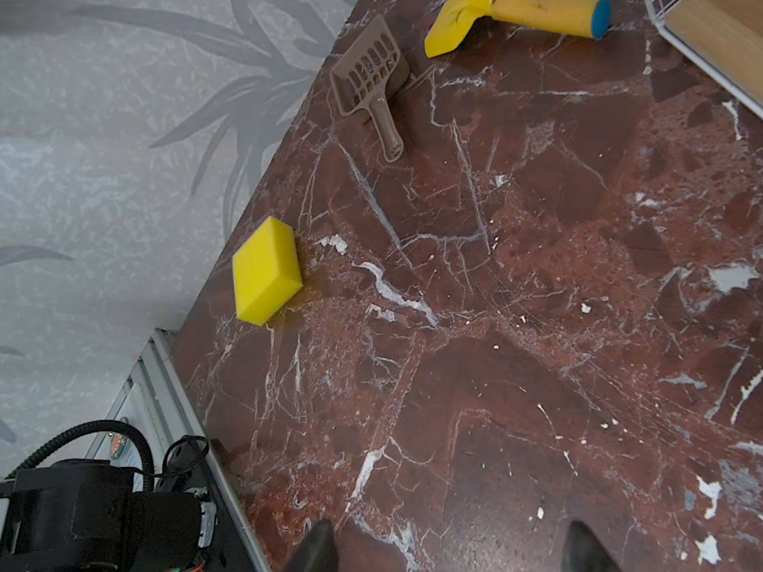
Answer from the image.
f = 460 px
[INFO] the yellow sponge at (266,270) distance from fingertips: 42 centimeters.
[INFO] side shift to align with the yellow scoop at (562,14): Right: 9 centimeters.
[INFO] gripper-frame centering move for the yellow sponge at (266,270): Left: 17 centimeters, down: 12 centimeters.
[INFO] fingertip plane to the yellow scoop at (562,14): 33 centimeters.
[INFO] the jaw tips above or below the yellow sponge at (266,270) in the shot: Below.
